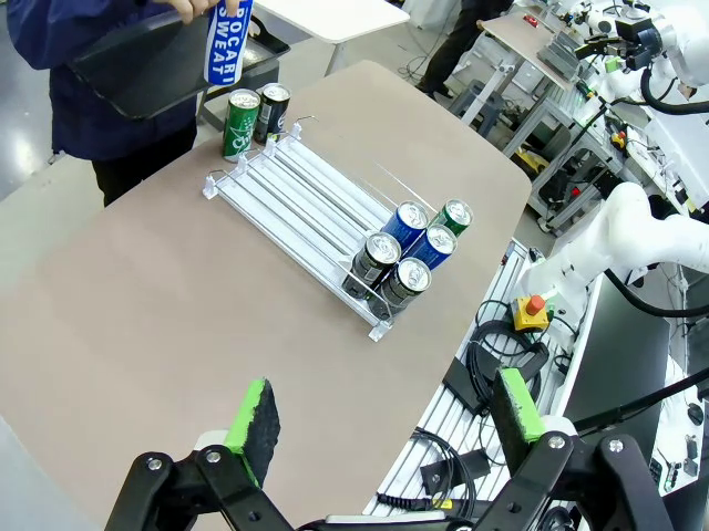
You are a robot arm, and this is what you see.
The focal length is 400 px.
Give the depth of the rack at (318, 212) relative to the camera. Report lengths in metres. 0.698 metres.
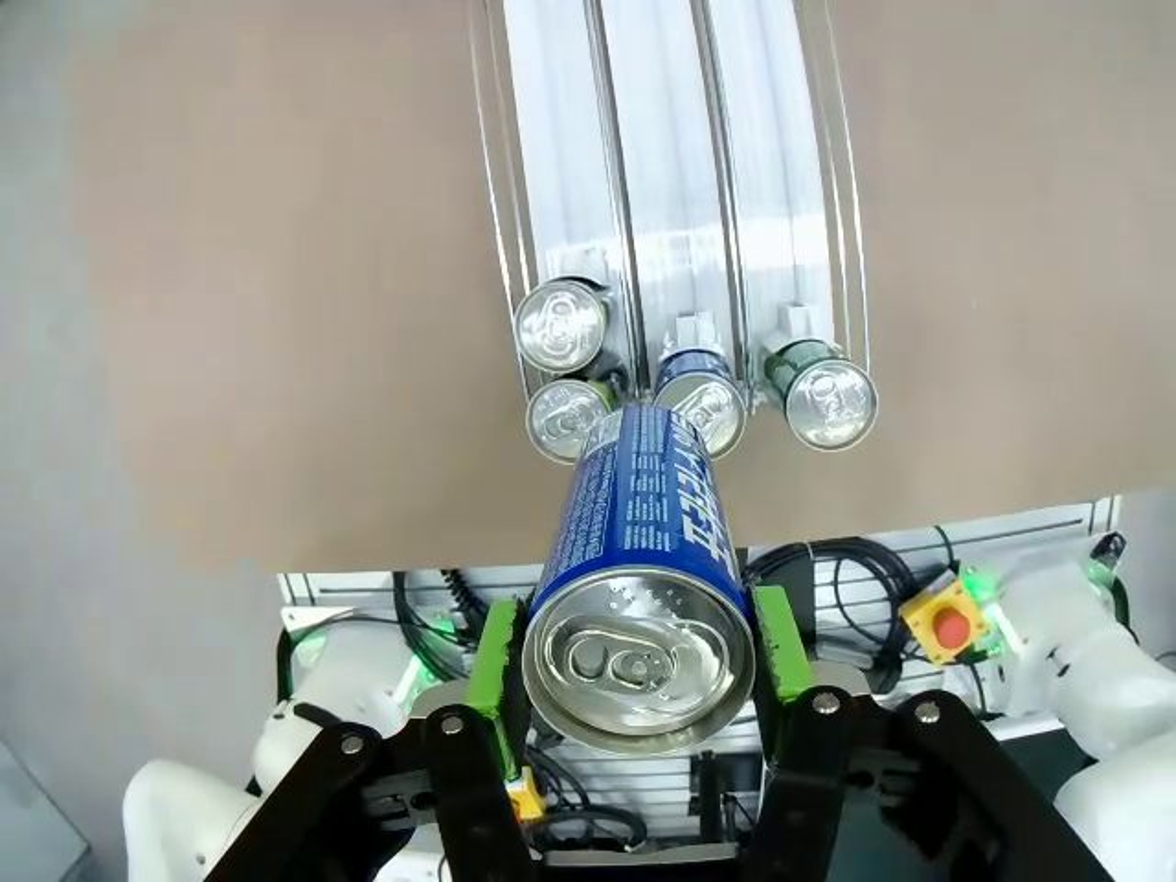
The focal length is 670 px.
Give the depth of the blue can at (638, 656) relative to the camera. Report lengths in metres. 0.128 metres.
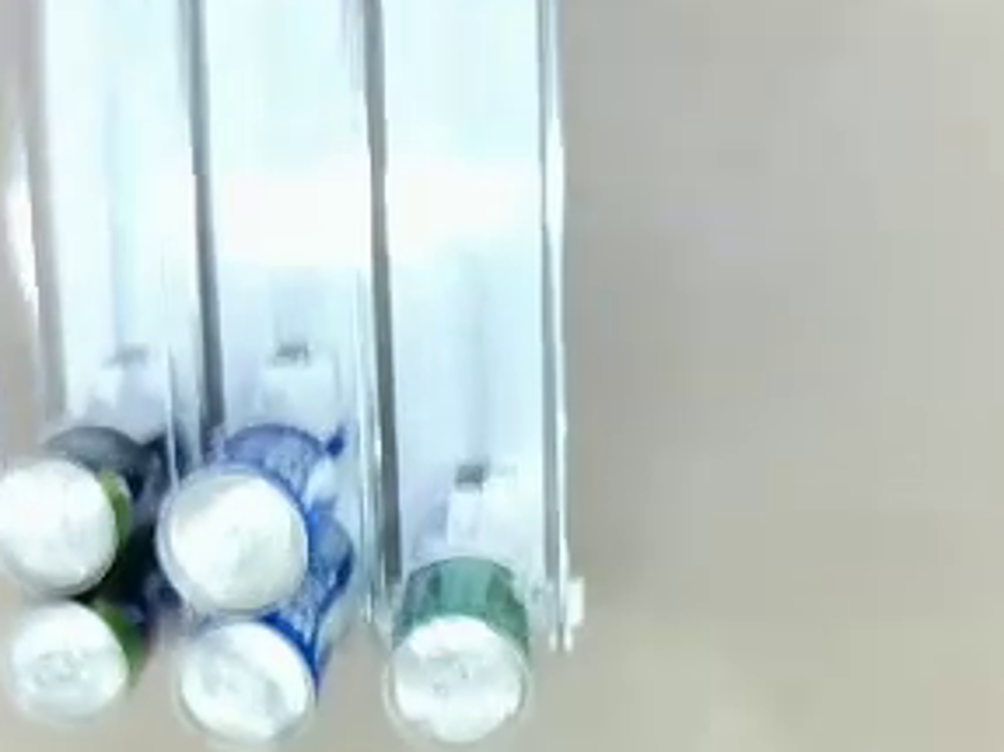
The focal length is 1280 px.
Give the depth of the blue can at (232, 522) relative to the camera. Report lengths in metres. 0.421 metres.
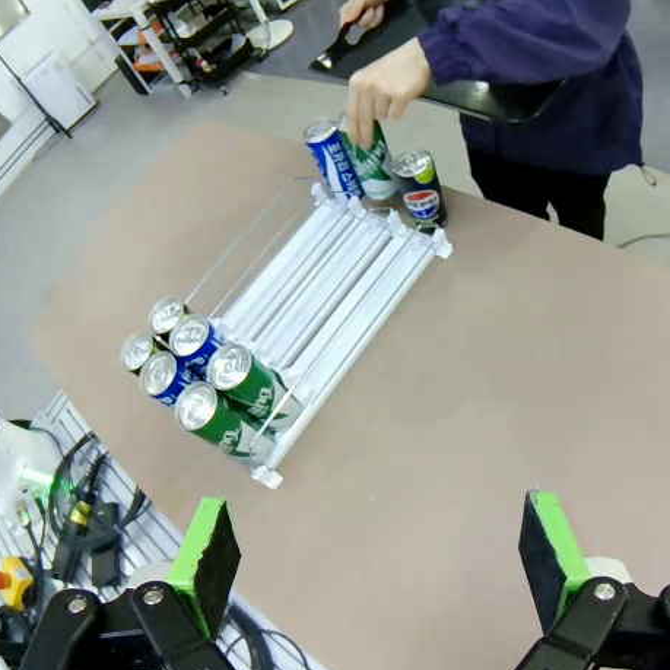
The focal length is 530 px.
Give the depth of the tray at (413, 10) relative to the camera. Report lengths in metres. 0.751 metres.
